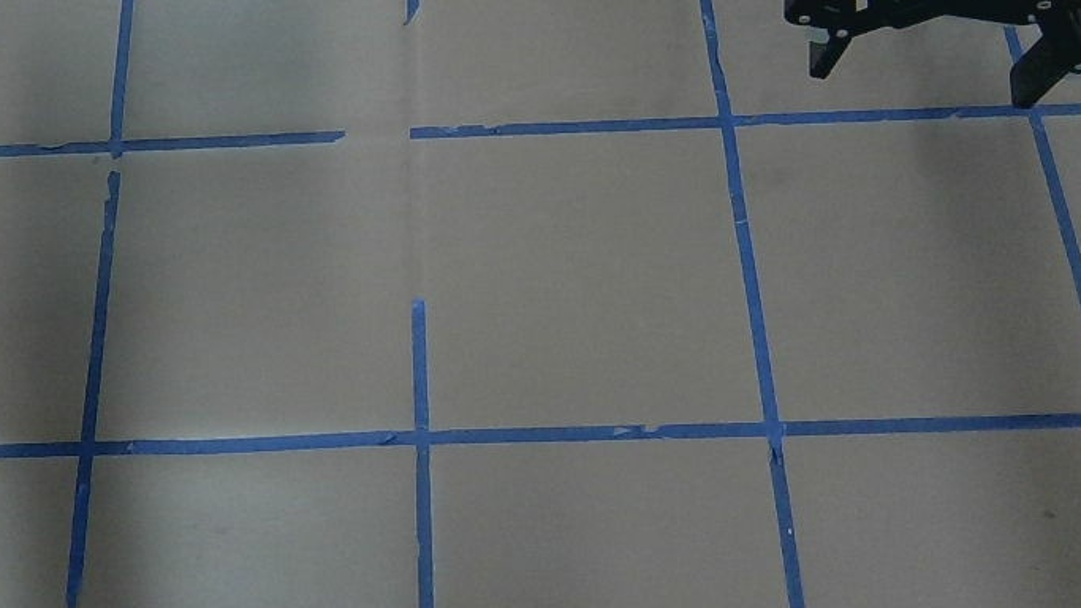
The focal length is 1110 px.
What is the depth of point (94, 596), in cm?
75.1
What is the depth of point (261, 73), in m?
0.91
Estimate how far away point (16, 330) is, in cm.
83.4
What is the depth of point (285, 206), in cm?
86.4
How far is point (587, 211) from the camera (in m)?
0.85
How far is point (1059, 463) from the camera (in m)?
0.76
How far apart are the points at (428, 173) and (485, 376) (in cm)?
16.5
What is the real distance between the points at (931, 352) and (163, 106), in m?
0.61
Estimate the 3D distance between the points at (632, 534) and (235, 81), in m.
0.46
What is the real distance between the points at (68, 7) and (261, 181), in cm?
24.3
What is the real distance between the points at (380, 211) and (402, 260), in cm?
4.4
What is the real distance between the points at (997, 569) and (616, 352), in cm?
28.1
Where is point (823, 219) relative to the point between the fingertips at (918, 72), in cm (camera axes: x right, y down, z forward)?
8.0, 8.8, 31.7
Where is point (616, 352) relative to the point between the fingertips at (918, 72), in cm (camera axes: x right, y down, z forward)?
-8.4, 18.2, 28.2
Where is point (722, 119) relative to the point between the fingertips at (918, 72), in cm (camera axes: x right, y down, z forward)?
1.4, 1.2, 35.5
